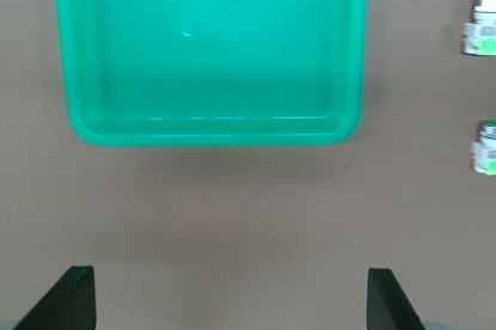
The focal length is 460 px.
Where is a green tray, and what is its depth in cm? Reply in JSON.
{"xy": [212, 17], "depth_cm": 52.9}
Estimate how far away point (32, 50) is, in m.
0.53
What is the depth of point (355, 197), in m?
0.59
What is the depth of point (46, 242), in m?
0.60
